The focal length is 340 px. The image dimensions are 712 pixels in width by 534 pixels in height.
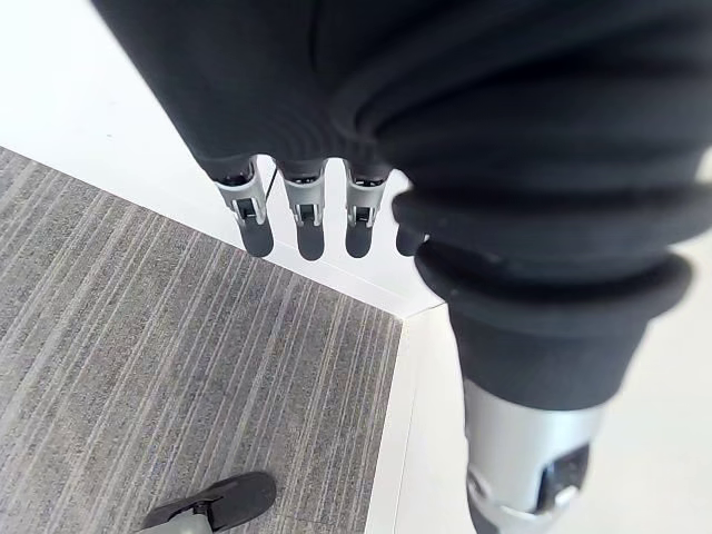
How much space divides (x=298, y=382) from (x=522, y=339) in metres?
0.690

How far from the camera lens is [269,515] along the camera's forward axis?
0.588 m

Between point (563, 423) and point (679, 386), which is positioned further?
point (679, 386)

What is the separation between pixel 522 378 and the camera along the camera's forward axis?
6.4cm

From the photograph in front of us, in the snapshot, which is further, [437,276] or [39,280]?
[39,280]

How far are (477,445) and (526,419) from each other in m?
0.015

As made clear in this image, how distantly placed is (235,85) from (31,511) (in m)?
0.701

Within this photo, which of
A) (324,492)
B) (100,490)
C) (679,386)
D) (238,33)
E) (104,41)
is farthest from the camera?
(324,492)

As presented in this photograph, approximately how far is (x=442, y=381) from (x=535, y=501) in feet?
1.890

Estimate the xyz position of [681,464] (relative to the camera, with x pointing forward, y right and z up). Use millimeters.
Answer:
(275, 261, -157)

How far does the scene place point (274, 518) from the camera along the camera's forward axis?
589 mm

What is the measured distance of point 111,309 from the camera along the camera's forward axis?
60.0 cm

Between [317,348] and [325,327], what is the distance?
5.1 centimetres

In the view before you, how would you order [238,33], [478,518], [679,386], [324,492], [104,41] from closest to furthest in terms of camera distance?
1. [238,33]
2. [478,518]
3. [679,386]
4. [104,41]
5. [324,492]

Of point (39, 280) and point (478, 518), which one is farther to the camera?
point (39, 280)

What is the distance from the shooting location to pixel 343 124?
7.0cm

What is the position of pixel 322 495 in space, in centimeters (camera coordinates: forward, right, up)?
(64.0, -8.2, -41.7)

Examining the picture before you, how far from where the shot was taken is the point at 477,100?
51 millimetres

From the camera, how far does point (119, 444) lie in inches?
21.28

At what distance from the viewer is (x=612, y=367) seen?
0.207 feet

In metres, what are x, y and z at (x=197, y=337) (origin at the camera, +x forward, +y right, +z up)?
(0.647, -0.321, -0.120)

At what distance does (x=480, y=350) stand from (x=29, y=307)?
0.744 m

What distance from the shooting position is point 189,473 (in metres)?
0.569
